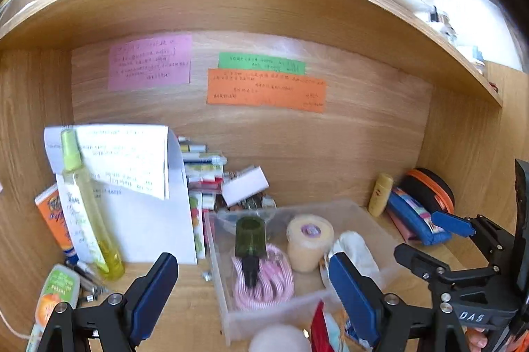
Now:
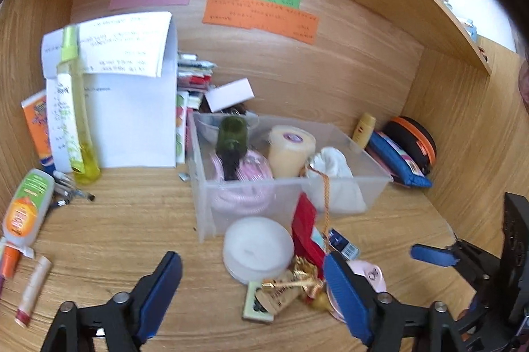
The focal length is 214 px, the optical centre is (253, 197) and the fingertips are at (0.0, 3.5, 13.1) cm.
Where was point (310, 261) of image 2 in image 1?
out of view
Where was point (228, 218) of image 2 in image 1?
[251, 326]
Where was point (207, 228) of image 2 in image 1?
[233, 336]
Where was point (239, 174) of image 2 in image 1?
[259, 275]
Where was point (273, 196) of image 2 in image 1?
[292, 302]
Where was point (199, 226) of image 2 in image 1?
[225, 330]
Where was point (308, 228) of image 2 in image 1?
[325, 336]
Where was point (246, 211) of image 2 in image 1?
[267, 316]
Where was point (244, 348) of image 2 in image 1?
out of view
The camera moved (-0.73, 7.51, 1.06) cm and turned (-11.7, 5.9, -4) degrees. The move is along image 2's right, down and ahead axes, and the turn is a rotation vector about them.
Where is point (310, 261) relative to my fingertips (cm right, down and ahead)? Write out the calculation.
Same point in image 1: out of view, so can't triangulate
Depth: about 17.0 cm
Right of the camera: about 4.8 cm
Down from the camera: about 5.4 cm
Offset = (right, down, depth) - fingertips = (4.8, 5.4, 17.0) - (0.0, 3.5, 13.1) = (4.8, 1.9, 3.9) cm
Would the fingertips close on that exact spot? no
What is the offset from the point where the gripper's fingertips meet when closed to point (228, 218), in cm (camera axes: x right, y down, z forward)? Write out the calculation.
Same point in image 1: (251, 326)
Lens distortion: too large to triangulate
Depth: about 20.4 cm
Right of the camera = (x - centre x) * depth / focal length = (228 - 253) * 20.4 / 214 = -2.4 cm
Down from the camera = (y - centre y) * depth / focal length = (218 - 197) * 20.4 / 214 = 2.0 cm
Offset = (right, down, depth) - fingertips = (-2.4, 2.0, 20.4) - (0.0, 3.5, 13.1) = (-2.4, -1.5, 7.3) cm
Would the fingertips close on that exact spot? no
